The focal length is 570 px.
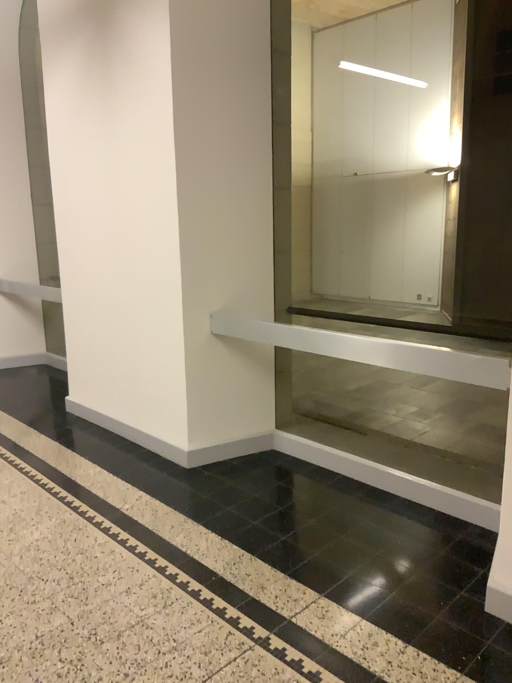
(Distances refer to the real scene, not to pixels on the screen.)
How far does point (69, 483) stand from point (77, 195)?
204 cm

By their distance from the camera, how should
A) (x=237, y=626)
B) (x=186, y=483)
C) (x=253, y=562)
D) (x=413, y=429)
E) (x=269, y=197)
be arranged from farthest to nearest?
(x=413, y=429) → (x=269, y=197) → (x=186, y=483) → (x=253, y=562) → (x=237, y=626)

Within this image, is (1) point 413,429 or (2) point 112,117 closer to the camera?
(2) point 112,117

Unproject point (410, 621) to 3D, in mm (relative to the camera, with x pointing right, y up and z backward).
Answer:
(587, -1083, -2148)

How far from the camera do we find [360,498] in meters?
3.09

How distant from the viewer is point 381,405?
4609 millimetres

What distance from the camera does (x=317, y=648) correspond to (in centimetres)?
203

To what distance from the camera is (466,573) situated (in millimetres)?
2426

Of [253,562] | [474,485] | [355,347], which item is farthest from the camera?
[474,485]

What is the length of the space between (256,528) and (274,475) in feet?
2.03

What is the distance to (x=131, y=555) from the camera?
2.62m

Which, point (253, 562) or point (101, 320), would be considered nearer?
point (253, 562)

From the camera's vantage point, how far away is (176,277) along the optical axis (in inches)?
132

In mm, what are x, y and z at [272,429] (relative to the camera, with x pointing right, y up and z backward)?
(116, -648, -3867)

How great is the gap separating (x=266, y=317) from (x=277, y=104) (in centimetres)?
130

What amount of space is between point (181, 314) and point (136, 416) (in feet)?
3.16

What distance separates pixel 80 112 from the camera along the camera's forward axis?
389cm

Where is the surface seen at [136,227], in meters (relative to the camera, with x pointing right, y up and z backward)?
(-0.76, 0.69, -3.65)

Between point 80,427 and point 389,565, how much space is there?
2680 millimetres

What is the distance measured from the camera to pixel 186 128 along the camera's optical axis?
323 cm

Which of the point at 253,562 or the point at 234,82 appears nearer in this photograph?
the point at 253,562

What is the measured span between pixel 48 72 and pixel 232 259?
6.96 feet

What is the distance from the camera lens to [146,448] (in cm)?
381
